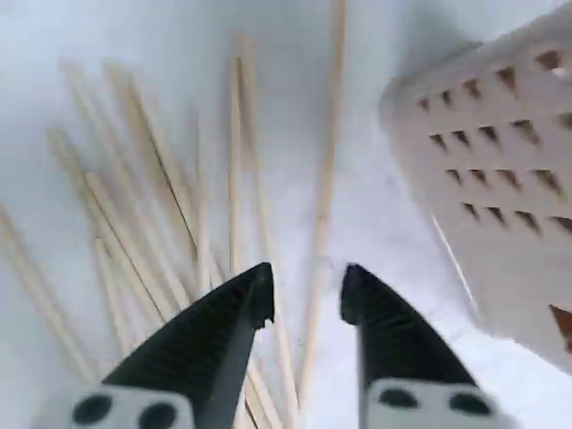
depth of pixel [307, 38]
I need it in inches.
6.4
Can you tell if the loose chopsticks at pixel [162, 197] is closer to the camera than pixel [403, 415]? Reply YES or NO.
NO
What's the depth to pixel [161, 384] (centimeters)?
8.3
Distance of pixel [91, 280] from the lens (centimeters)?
17.6
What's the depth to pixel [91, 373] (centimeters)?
18.5
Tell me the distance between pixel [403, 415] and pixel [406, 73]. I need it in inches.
5.7
